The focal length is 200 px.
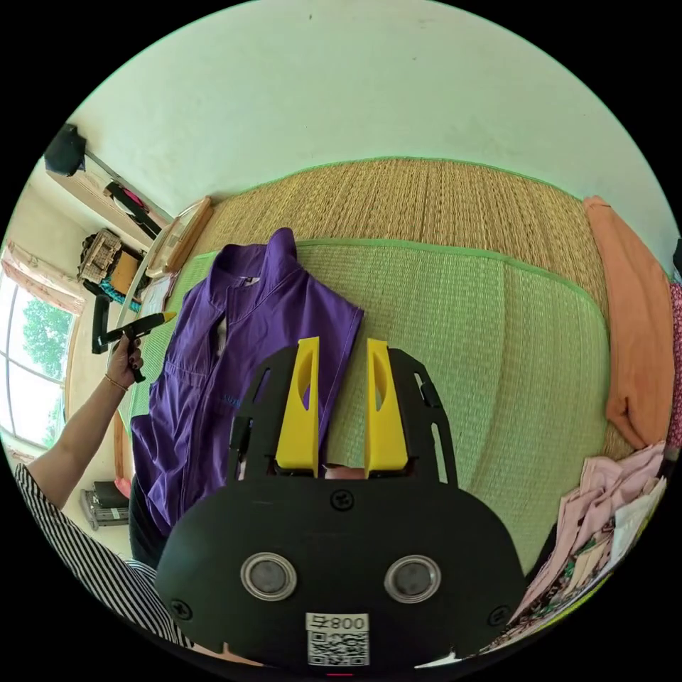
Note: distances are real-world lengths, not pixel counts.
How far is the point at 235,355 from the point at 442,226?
395mm

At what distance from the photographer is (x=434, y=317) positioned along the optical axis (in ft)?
0.768

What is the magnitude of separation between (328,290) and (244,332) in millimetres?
159

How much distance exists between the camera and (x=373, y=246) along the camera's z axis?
0.942 feet

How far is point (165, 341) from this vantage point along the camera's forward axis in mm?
458

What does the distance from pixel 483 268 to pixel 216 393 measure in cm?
45.1

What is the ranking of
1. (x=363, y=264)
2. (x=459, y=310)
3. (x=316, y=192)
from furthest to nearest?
(x=316, y=192)
(x=363, y=264)
(x=459, y=310)

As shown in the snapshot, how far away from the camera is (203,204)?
1.729ft

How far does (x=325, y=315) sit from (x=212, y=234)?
0.590 meters

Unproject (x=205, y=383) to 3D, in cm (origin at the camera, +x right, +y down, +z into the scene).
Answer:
(-25.1, 6.5, 30.7)

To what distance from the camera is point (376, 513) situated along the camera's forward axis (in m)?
0.041

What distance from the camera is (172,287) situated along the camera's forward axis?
523 mm

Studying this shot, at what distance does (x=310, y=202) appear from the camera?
372 mm

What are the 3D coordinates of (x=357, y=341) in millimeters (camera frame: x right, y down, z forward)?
(18, -8, 259)

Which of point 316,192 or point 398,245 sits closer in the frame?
point 398,245

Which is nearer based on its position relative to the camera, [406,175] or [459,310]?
[459,310]

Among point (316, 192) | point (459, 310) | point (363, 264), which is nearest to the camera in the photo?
point (459, 310)

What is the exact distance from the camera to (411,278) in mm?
256

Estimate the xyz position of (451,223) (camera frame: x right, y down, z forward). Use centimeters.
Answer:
(17.2, -19.8, 25.5)

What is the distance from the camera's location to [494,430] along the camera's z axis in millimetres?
176

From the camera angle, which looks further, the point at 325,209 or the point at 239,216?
the point at 239,216

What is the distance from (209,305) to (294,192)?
34.4cm

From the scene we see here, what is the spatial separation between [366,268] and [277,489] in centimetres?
28.9
